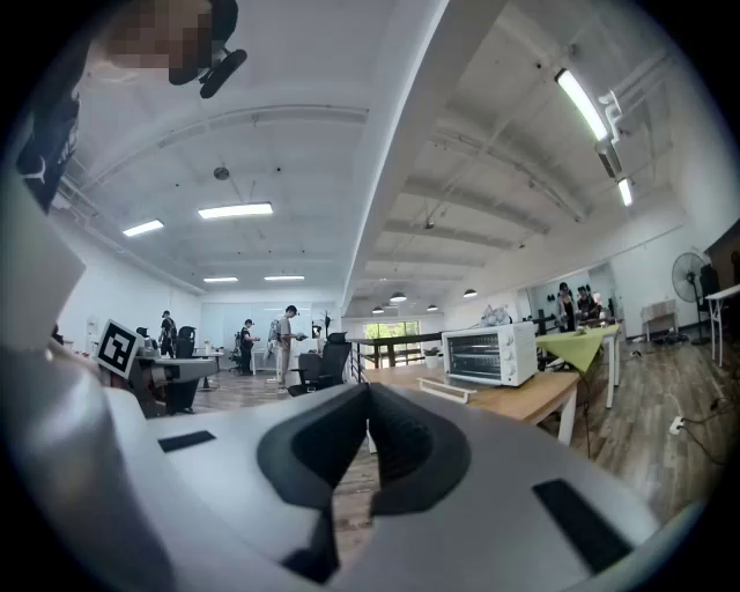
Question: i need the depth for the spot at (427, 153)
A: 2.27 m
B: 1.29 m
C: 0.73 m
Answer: A: 2.27 m

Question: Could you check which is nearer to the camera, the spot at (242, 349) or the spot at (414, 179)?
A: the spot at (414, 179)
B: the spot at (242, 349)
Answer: A: the spot at (414, 179)

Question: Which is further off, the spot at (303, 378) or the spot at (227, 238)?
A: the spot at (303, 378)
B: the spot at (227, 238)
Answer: B: the spot at (227, 238)

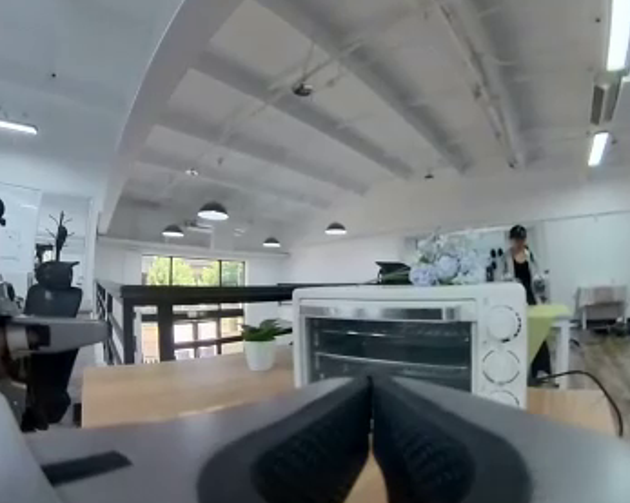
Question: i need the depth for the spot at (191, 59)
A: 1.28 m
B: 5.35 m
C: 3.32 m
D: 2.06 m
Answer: A: 1.28 m

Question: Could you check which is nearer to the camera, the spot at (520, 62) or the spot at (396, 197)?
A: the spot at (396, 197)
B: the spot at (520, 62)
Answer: B: the spot at (520, 62)

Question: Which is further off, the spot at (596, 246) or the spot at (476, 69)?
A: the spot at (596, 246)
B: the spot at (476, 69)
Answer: A: the spot at (596, 246)

